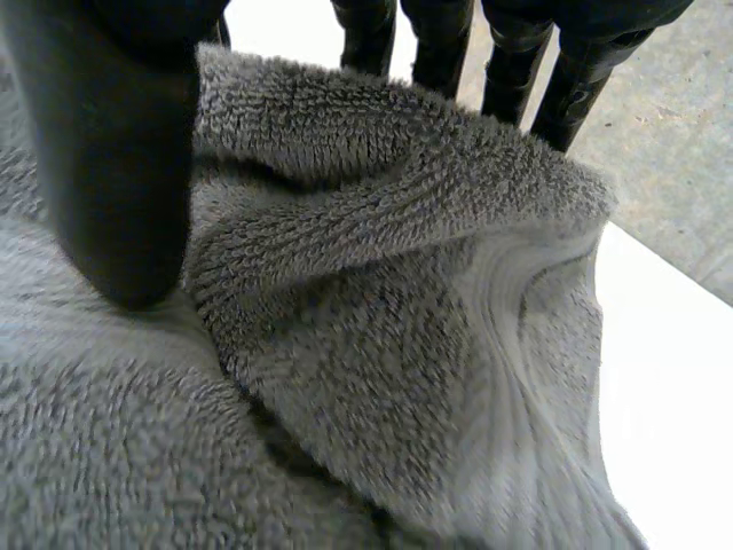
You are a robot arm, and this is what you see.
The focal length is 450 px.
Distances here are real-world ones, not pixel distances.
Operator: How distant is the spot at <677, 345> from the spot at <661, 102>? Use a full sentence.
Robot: distance from the spot at <661, 102> to the spot at <677, 345> is roughly 344 mm
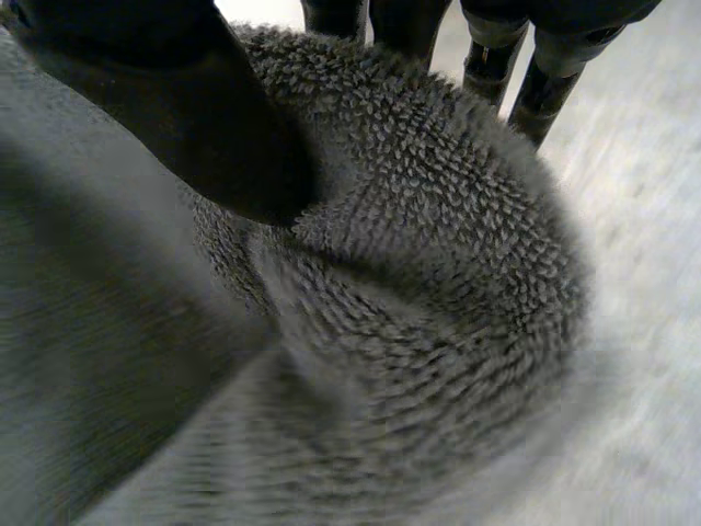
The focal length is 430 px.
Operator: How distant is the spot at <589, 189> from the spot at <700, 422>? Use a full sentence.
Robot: distance from the spot at <700, 422> to the spot at <589, 189> is roughly 350 mm
